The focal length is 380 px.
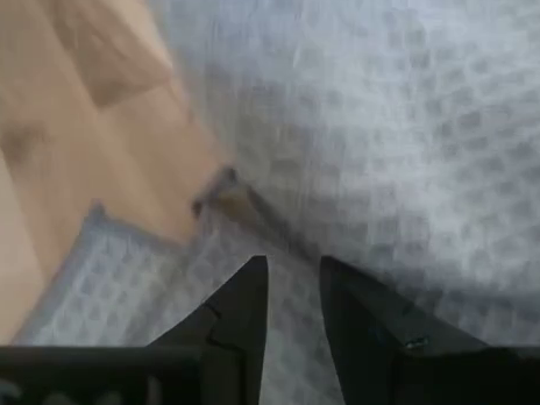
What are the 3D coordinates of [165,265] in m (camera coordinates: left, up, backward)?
(0.036, -0.022, -0.130)

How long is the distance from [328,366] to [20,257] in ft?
0.37

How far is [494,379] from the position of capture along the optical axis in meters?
0.04

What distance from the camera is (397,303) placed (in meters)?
0.07

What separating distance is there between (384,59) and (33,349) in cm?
10.8

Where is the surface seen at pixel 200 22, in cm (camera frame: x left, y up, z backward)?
(2.0, 5.2, -10.8)

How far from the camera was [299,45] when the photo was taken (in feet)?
0.35

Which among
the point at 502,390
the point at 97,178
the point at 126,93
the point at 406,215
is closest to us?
the point at 502,390

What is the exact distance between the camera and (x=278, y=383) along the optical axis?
0.361 ft

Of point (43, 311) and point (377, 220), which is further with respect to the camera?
point (43, 311)

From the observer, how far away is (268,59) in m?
0.11

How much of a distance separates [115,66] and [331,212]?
0.468ft

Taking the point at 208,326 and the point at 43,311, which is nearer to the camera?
the point at 208,326

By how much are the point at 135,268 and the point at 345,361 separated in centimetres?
7.9

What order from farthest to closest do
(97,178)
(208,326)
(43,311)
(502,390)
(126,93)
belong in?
1. (126,93)
2. (97,178)
3. (43,311)
4. (208,326)
5. (502,390)

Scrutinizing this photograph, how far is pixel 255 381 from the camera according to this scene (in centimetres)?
7.8

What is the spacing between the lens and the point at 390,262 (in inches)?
3.82

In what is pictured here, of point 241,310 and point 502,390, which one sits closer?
point 502,390

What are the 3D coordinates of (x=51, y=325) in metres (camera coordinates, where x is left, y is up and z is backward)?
(0.070, -0.040, -0.119)

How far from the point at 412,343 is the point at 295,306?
0.07 meters

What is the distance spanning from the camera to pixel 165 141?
160 mm

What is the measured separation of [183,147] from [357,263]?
91 mm

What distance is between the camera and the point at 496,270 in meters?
0.09
